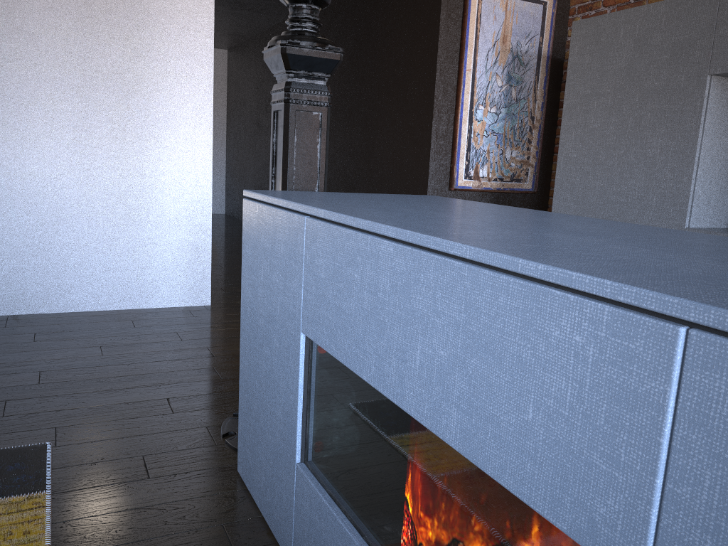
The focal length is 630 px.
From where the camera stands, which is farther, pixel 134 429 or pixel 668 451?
pixel 134 429

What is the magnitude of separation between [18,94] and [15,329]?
121cm

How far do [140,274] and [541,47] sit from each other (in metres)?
3.19

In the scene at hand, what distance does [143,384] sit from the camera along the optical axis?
2.54 m

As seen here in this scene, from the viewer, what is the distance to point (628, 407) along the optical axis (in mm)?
571

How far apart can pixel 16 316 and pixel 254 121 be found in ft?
17.2

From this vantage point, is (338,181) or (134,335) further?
(338,181)

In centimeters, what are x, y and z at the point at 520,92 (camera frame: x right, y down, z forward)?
(113, -133, 455)

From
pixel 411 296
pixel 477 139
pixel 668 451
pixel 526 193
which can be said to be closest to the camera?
pixel 668 451

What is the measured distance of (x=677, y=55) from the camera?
309 centimetres

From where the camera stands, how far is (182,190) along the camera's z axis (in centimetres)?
371

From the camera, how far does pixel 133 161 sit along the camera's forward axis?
3.56 m

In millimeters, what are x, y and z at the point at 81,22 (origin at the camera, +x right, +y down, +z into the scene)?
(-1488, -1341, 3319)

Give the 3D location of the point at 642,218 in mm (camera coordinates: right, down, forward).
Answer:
(1458, -306, 3303)

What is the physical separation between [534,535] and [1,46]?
3.51m

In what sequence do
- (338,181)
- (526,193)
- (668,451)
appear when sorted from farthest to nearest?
1. (338,181)
2. (526,193)
3. (668,451)

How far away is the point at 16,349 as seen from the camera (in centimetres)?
288

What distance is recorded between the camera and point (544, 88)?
464cm

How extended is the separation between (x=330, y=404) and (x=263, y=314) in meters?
0.41

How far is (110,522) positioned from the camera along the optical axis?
1599 mm

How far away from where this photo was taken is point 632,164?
3.35 meters

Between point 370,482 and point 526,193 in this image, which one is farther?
point 526,193

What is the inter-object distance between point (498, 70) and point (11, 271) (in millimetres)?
3346
